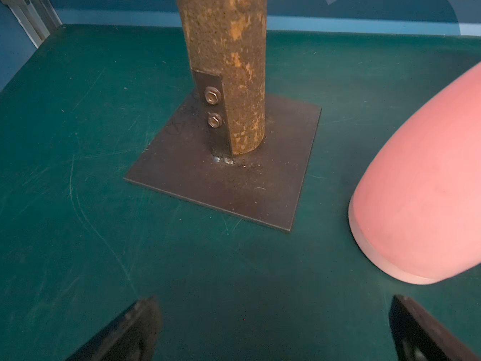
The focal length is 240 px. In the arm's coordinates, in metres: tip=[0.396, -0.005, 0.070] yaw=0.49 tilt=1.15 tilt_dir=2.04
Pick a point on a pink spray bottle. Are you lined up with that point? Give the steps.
Pink spray bottle: pixel (474, 167)
Spot straight below the gripper: (270, 320)
Error right in the picture ≈ 0.081 m
Error up in the picture ≈ 0.039 m
Picture right, in the arm's axes = (cos(yaw), sin(yaw)) = (cos(0.49), sin(0.49)) = (0.882, 0.471)
Picture up, in the arm's axes = (-sin(yaw), cos(yaw)) = (-0.471, 0.882)
Move = error right × picture right + error up × picture up = 0.081 × (0.882, 0.471) + 0.039 × (-0.471, 0.882) = (0.053, 0.073) m
New position = tip + move = (0.396, -0.005) + (0.053, 0.073) = (0.449, 0.068) m
Length of the move = √(0.053² + 0.073²) = 0.090 m
Lined up (within 0.02 m)? 0.090 ≥ 0.02, so no
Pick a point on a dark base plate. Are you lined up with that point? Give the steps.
Dark base plate: pixel (252, 188)
Spot straight below the gripper: (270, 320)
Error right in the picture ≈ -0.016 m
Error up in the picture ≈ 0.083 m
Picture right, in the arm's axes = (cos(yaw), sin(yaw)) = (cos(0.49), sin(0.49)) = (0.882, 0.471)
Picture up, in the arm's axes = (-sin(yaw), cos(yaw)) = (-0.471, 0.882)
Move = error right × picture right + error up × picture up = -0.016 × (0.882, 0.471) + 0.083 × (-0.471, 0.882) = (-0.053, 0.066) m
New position = tip + move = (0.396, -0.005) + (-0.053, 0.066) = (0.343, 0.061) m
Length of the move = √((-0.053)² + 0.066²) = 0.085 m
Lined up (within 0.02 m)? 0.085 ≥ 0.02, so no
